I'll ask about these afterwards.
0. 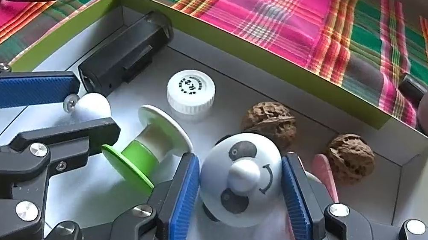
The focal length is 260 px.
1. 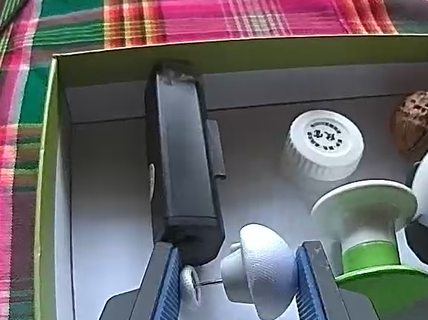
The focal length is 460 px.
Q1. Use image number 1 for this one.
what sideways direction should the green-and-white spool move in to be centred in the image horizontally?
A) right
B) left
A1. B) left

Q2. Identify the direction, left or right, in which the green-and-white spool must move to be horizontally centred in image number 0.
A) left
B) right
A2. B) right

